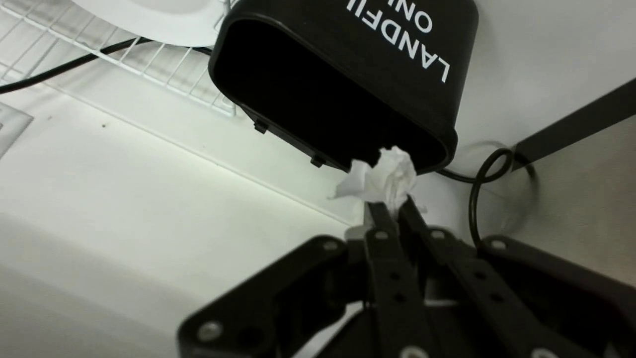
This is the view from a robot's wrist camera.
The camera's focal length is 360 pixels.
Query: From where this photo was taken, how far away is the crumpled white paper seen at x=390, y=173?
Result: About 16.2 centimeters
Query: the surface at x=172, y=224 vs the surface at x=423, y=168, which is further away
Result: The surface at x=172, y=224
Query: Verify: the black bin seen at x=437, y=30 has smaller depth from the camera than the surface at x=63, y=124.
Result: Yes
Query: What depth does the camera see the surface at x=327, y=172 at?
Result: About 56.1 centimeters
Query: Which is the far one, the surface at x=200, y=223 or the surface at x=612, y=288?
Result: The surface at x=200, y=223
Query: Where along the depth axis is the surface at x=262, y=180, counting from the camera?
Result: About 53.8 centimeters
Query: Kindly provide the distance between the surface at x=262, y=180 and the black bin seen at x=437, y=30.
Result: About 33.1 centimeters
